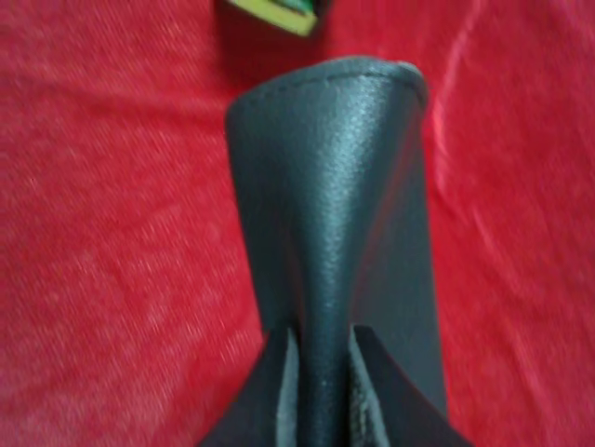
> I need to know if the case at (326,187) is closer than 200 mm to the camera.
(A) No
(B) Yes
B
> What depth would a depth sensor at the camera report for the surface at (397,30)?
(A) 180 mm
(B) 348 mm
B
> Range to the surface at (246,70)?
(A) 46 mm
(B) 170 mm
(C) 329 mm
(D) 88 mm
C
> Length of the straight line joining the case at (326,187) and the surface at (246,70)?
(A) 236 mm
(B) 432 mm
A
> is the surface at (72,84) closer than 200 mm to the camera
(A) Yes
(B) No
B
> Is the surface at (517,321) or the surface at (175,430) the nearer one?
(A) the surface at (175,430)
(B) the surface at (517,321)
A
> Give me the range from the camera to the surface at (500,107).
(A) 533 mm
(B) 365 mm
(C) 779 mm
B
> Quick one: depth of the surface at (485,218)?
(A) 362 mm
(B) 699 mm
A
